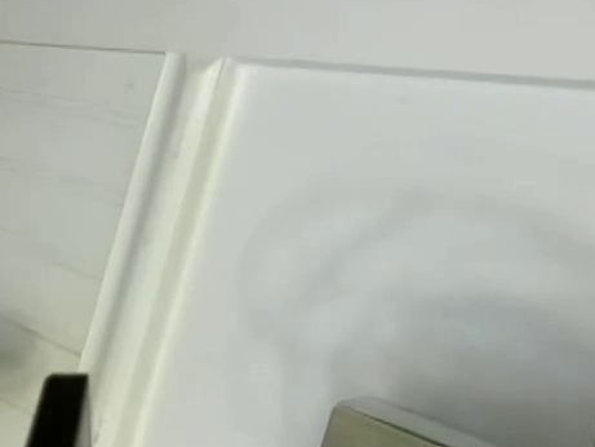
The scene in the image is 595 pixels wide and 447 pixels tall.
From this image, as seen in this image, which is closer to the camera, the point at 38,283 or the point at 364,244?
the point at 364,244

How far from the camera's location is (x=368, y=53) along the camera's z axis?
415 millimetres

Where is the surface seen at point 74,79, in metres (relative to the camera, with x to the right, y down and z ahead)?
(-0.128, -0.082, 0.535)

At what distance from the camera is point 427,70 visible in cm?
39.7

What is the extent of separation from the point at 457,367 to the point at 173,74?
0.710ft

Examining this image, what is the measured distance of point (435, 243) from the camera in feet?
1.26

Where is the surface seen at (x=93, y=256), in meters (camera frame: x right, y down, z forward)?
(-0.110, 0.017, 0.501)

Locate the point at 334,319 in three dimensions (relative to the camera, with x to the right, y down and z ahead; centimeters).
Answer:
(1.5, 4.1, 40.5)

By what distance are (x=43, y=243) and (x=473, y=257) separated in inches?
10.34

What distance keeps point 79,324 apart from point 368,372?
18.2cm

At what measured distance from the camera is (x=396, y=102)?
0.41 metres

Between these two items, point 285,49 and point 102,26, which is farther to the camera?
point 102,26

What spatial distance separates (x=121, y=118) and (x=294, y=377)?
180 mm

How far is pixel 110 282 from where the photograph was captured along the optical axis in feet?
1.60

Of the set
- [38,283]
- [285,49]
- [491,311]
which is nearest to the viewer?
[491,311]

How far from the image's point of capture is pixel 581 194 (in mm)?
352

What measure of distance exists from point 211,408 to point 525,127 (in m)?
0.19

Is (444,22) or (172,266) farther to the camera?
(172,266)

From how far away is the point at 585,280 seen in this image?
34.4 cm

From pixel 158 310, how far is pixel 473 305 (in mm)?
167

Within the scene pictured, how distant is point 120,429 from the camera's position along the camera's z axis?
1.531ft

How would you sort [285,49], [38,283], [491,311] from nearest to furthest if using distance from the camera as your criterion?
1. [491,311]
2. [285,49]
3. [38,283]

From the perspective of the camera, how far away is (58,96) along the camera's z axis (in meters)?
0.54
